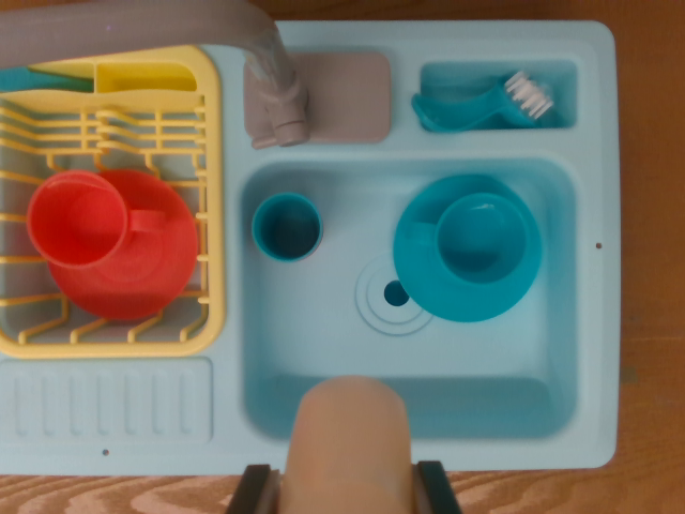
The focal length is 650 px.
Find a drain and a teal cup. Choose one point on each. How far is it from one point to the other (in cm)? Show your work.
Drain: pixel (386, 307), depth ≈ 45.4 cm
Teal cup: pixel (286, 222), depth ≈ 43.6 cm
Difference across the image ≈ 9.0 cm
Depth difference = 45.4 − 43.6 = 1.8 cm
Distance = √(difference across the image² + depth difference²) = √(9.0² + 1.8²) = 9.2 cm
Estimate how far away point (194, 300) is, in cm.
44.7
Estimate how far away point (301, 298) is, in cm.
45.1
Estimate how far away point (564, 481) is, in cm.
49.6
